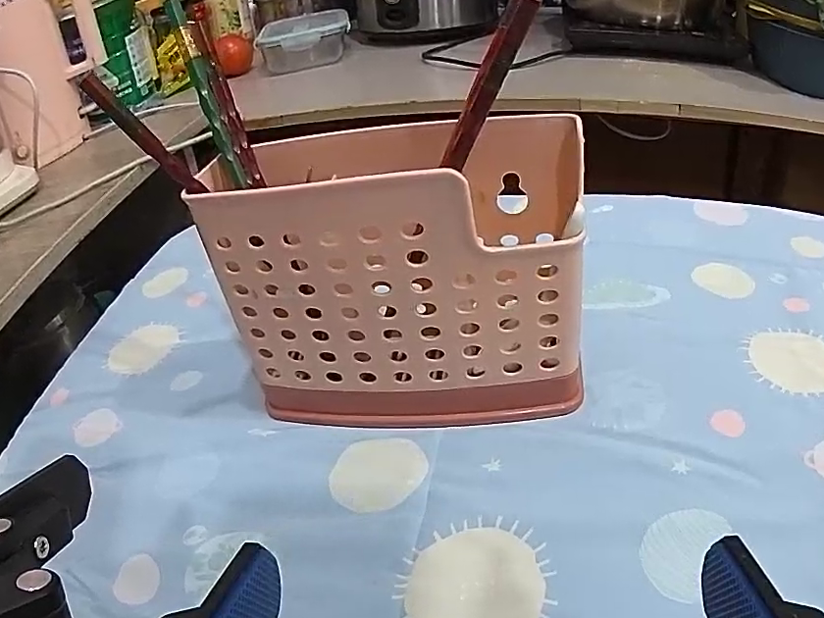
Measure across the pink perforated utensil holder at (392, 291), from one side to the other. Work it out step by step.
Physical size ≈ 15.9 cm
Edges: (380, 126), (400, 425)
Apparent size = √((400 − 380)² + (425 − 126)²) = 300 px
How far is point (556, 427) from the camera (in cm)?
32.2
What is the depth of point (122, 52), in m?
0.67
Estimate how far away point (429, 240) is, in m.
0.26
